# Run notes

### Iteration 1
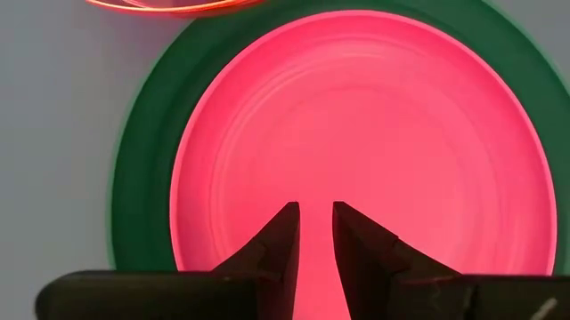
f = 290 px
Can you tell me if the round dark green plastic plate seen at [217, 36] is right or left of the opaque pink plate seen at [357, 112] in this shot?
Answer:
left
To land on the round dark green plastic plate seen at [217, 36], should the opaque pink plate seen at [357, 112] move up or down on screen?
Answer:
up
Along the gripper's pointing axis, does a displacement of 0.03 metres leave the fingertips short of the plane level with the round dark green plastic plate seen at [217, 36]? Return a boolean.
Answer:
true
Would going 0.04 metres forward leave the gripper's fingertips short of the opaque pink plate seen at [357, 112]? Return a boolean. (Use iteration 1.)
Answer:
true

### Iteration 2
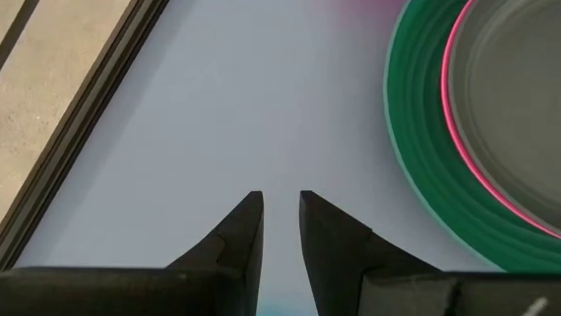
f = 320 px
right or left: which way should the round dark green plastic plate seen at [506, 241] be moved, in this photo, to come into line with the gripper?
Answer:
left

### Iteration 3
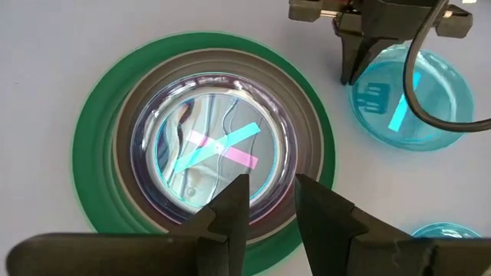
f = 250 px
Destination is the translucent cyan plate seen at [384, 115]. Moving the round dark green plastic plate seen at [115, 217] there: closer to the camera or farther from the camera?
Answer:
farther
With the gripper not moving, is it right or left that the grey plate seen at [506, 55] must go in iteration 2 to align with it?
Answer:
left
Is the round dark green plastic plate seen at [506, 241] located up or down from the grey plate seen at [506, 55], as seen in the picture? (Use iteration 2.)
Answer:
down
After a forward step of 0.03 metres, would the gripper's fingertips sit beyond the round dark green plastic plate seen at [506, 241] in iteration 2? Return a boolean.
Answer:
false
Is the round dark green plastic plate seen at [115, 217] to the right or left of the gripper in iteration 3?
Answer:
left
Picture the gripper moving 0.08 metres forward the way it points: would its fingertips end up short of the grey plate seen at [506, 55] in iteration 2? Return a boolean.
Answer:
true
